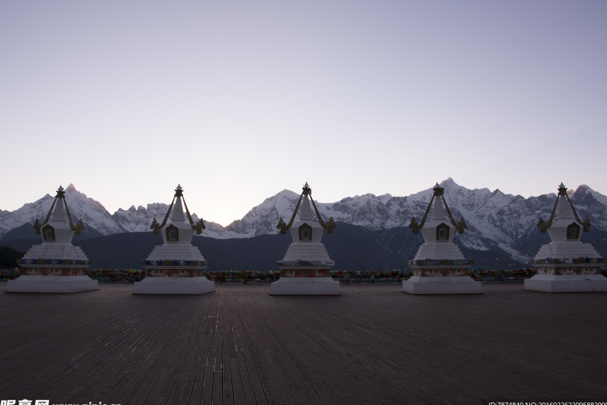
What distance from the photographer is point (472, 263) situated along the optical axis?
806 inches

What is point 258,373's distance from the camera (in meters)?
5.59

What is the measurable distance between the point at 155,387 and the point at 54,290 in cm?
1927

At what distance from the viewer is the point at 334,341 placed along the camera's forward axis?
7869 millimetres

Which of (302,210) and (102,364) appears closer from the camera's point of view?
(102,364)

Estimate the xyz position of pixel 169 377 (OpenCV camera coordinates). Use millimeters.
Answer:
(-1786, 2337, 5452)

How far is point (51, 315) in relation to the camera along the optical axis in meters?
11.7

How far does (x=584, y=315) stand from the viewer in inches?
445

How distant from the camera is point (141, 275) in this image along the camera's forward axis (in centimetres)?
3047

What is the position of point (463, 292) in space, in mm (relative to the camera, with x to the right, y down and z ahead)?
(7954, 4505, 20179)

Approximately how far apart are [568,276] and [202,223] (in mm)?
20109

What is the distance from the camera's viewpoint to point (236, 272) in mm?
30940

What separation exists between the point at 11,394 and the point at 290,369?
3374 mm

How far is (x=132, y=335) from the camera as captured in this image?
849 centimetres

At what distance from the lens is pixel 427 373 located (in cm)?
556

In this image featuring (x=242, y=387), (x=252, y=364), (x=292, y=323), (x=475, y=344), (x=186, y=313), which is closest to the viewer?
(x=242, y=387)

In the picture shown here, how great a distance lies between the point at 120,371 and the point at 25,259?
1975 cm

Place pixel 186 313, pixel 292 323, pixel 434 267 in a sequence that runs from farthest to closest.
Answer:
1. pixel 434 267
2. pixel 186 313
3. pixel 292 323

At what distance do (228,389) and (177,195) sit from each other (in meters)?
20.5

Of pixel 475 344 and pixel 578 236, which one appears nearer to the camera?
pixel 475 344

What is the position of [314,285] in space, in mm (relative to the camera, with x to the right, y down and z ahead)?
(566, 4078, 19981)

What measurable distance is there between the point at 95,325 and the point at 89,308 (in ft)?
13.9

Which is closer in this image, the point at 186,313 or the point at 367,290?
the point at 186,313
